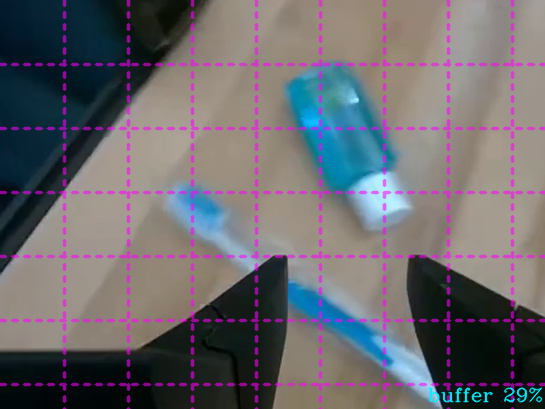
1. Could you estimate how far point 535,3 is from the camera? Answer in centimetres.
24.0 cm
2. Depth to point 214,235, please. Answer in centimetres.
18.7 cm
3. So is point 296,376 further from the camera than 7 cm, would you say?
yes
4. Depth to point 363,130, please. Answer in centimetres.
18.8 cm
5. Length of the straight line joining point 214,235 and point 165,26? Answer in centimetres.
12.5 cm
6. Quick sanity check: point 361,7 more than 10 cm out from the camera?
yes
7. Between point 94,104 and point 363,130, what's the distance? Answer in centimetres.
14.9 cm
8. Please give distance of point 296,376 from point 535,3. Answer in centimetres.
27.1 cm
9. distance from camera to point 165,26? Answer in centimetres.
22.6 cm
